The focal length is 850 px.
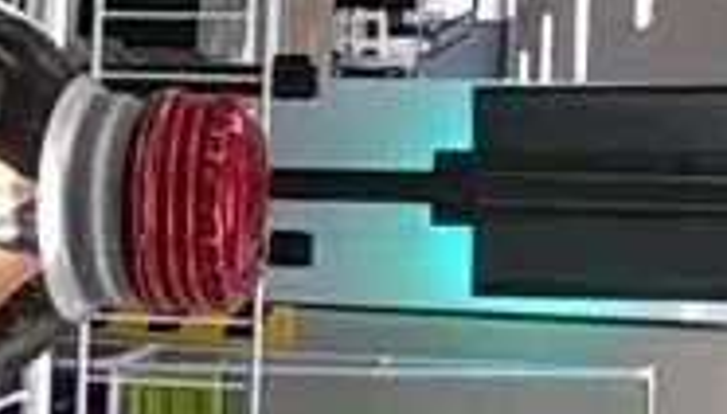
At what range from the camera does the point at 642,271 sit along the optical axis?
49.54 inches

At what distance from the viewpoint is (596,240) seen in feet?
4.133

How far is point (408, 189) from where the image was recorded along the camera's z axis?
124.7 cm

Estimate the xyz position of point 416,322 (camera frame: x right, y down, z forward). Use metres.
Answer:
(0.117, 0.266, 1.981)

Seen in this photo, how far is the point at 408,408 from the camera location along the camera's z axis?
1947 mm

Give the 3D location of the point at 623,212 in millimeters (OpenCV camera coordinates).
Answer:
(370, 8, 1255)

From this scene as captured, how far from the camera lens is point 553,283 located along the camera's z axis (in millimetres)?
1272

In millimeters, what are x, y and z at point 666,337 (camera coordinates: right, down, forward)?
(668, 291, 1947)

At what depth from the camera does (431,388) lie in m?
1.945

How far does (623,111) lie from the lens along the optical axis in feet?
4.281

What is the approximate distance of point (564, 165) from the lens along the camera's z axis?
127.3 cm

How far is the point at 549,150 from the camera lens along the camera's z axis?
1293mm
